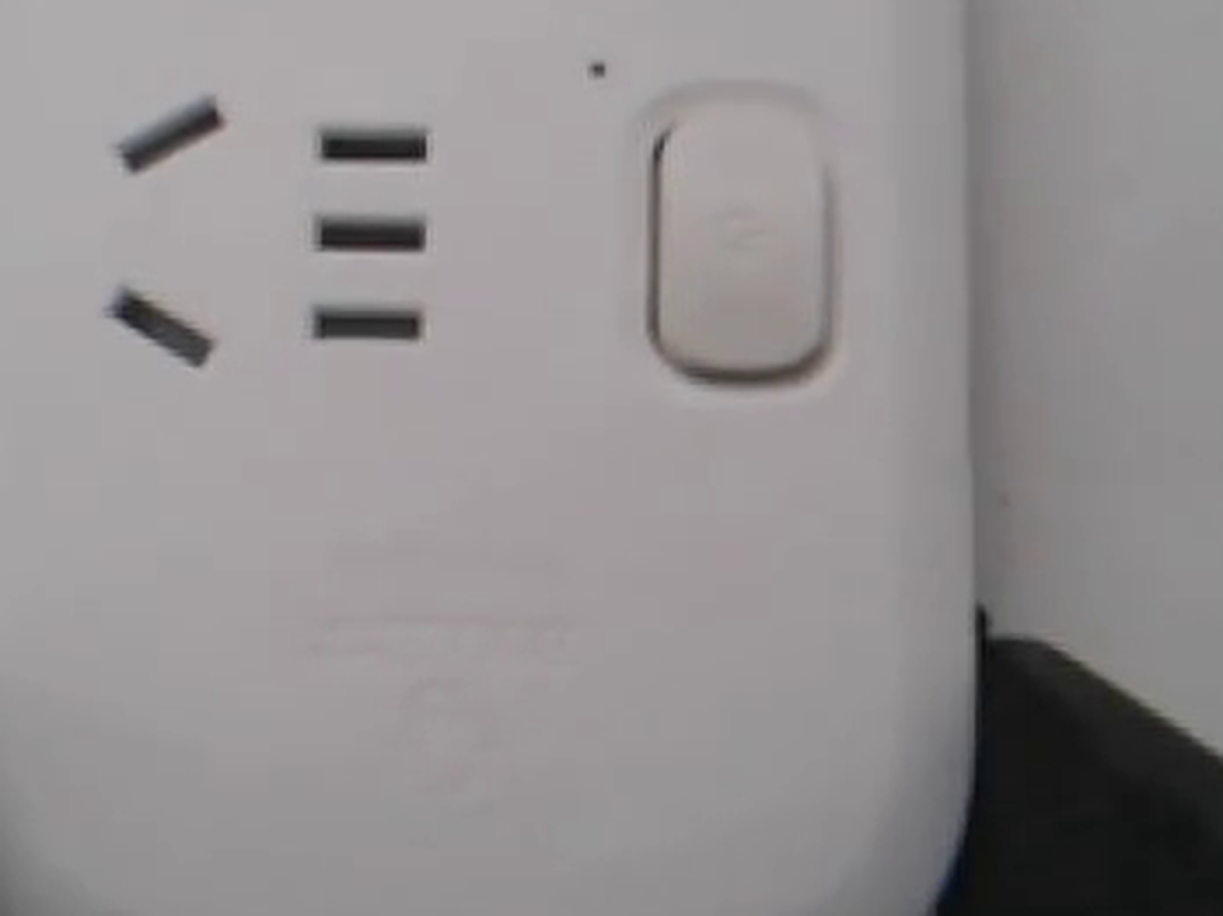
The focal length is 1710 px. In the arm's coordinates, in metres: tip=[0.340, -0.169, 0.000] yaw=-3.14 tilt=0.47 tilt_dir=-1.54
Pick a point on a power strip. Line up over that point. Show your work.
Power strip: pixel (438, 498)
Going straight down, the gripper lands at: (453, 839)
Offset right in the picture ≈ -0.001 m
Offset up in the picture ≈ 0.023 m
Picture right, in the arm's axes = (cos(yaw), sin(yaw)) = (cos(-3.14), sin(-3.14)) = (-1.000, -0.002)
Picture up, in the arm's axes = (-sin(yaw), cos(yaw)) = (0.002, -1.000)
Move = offset right × picture right + offset up × picture up = -0.001 × (-1.000, -0.002) + 0.023 × (0.002, -1.000) = (0.001, -0.023) m
Goal = tip + move = (0.340, -0.169) + (0.001, -0.023) = (0.341, -0.192) m
Distance to move = √(0.001² + (-0.023)²) = 0.023 m
Lined up before the move (within 0.02 m)? 0.023 ≥ 0.02, so no
